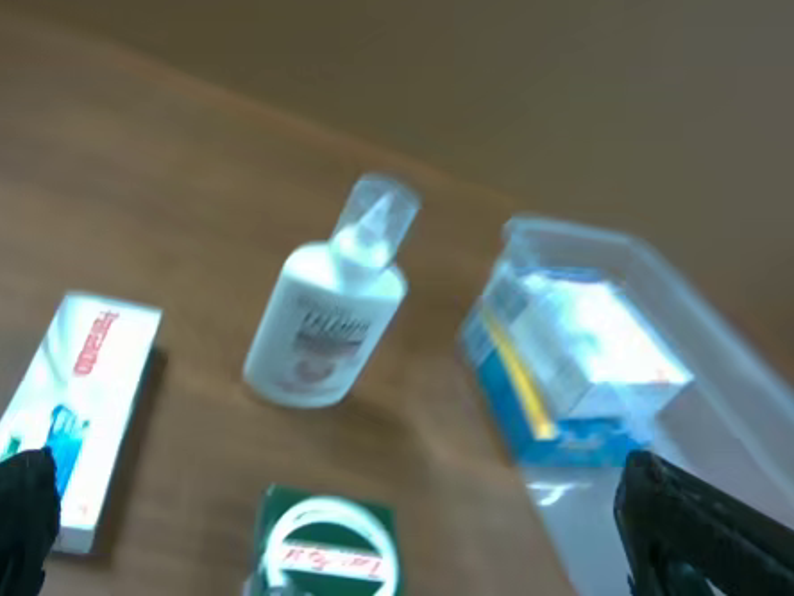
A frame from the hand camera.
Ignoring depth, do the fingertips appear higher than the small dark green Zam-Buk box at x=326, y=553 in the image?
Yes.
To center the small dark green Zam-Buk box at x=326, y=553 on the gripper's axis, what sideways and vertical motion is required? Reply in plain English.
You'd move 0.2 inches to the left and 5.5 inches down.
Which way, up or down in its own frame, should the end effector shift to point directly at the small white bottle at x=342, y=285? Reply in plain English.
To aim directly at the small white bottle at x=342, y=285, the end effector must shift, in its own frame, down.
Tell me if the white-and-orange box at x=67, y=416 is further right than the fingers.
no
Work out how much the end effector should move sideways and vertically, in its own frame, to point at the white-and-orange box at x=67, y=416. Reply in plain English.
To line the gripper up with the white-and-orange box at x=67, y=416 in its own frame, it should move 4.7 inches to the left and 3.7 inches down.
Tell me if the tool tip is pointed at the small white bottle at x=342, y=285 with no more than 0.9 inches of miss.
no
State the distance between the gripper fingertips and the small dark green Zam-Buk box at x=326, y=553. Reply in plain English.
Close to 6.7 inches.
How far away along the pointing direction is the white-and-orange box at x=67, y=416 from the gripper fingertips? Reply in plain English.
5.0 inches ahead.
